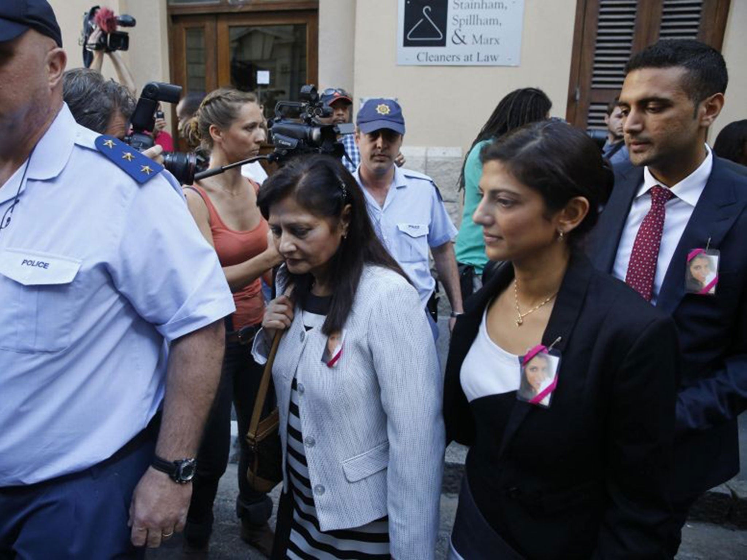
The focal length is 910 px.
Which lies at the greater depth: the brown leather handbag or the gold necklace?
The brown leather handbag
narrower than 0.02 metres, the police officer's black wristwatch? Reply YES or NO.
NO
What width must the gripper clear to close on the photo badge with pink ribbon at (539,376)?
0.06 metres
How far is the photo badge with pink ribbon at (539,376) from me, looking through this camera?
1.45 metres
